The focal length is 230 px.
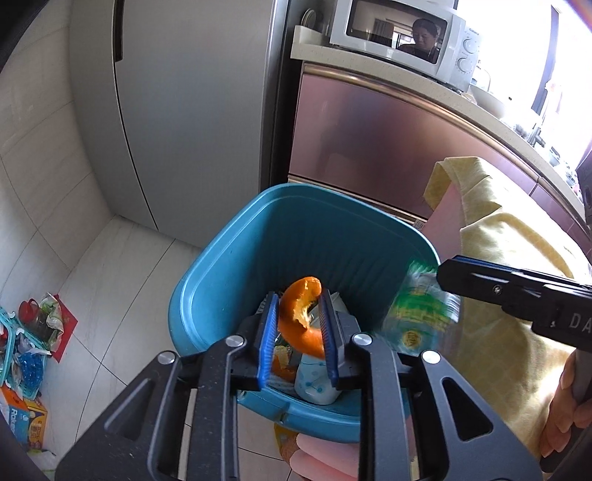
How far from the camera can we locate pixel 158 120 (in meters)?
0.479

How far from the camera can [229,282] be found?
8.19 inches

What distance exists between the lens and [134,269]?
81.4 cm

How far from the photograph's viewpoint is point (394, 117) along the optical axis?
431mm

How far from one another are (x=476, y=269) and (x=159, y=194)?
87.4 centimetres

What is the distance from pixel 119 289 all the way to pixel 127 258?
163mm

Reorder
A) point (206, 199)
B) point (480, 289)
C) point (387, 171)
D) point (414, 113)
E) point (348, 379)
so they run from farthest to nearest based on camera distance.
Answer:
point (206, 199) > point (387, 171) > point (414, 113) > point (480, 289) > point (348, 379)

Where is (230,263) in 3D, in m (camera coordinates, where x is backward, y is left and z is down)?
(-0.198, 0.061, 0.022)

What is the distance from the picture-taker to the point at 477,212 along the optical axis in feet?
0.683

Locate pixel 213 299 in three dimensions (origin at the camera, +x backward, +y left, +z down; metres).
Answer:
(-0.185, 0.075, 0.053)

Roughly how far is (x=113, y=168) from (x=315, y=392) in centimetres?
101.5

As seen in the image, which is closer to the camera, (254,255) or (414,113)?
(254,255)

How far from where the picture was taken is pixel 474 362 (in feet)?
0.323

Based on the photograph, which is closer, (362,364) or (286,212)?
(362,364)

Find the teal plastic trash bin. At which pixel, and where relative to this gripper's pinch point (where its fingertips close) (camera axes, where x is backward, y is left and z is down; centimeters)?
[229, 273], offset (-7.2, 6.3, -0.3)

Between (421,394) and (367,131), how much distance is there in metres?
0.538

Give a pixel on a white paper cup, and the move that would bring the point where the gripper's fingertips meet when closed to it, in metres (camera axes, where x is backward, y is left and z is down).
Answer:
(315, 385), offset (-0.067, -0.017, 0.114)

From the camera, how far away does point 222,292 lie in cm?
20.0

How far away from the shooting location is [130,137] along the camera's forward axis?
0.537 meters
